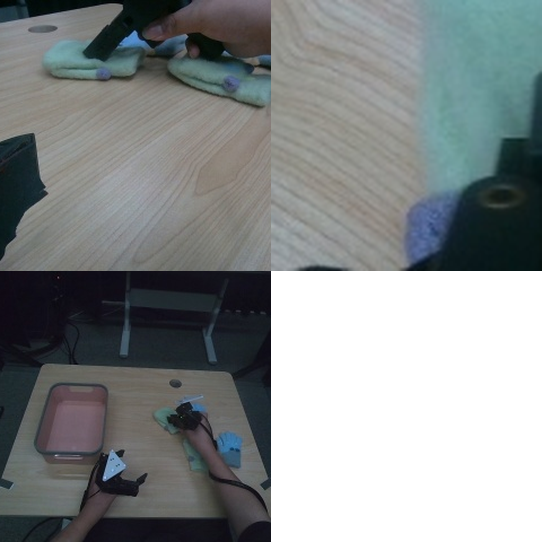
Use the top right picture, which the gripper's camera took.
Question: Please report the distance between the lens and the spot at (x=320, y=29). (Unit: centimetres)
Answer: About 14.1 centimetres.

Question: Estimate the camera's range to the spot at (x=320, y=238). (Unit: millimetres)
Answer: About 122 millimetres.

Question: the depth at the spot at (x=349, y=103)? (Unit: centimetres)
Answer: About 13.2 centimetres.

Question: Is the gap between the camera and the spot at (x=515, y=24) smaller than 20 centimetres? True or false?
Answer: True.

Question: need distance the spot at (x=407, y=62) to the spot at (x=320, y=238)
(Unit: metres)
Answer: About 0.042 metres.

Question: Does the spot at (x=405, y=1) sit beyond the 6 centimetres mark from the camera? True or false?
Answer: True.

